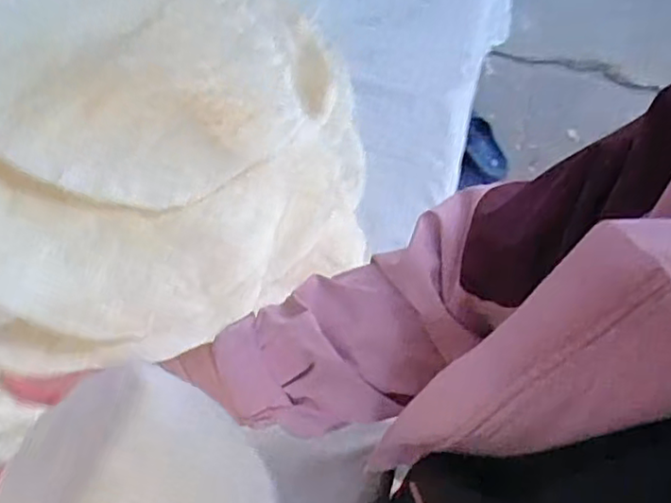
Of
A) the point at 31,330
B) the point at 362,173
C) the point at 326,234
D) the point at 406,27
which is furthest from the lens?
the point at 406,27

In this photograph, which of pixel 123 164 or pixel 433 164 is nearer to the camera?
pixel 123 164

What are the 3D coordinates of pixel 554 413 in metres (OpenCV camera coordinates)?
(0.080, 0.061, 0.241)

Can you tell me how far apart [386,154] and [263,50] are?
0.199 meters

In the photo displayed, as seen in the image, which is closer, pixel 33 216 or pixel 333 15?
pixel 33 216

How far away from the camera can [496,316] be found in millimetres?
356

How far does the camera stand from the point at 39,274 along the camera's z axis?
52.3cm

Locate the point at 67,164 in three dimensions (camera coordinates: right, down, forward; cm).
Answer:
(-25.4, -8.1, 59.9)

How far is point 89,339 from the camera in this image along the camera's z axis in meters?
0.535

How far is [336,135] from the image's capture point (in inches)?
31.02

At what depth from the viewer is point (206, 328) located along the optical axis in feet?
1.909

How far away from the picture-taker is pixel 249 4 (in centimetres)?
85.3

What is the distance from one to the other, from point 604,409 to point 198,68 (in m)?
0.609

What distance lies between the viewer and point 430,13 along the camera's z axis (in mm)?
1015

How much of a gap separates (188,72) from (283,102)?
0.377 feet

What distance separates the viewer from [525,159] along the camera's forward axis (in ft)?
6.333

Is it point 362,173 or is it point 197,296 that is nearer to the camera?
point 197,296

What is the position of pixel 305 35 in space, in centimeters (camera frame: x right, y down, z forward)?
(-4.2, -27.6, 86.1)

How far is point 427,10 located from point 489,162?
939 mm

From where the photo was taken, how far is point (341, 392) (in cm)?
39.2

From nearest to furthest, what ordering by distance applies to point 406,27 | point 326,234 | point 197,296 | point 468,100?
point 197,296 < point 326,234 < point 468,100 < point 406,27

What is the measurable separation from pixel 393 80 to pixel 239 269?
0.394 m

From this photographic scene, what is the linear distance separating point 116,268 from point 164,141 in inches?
5.66
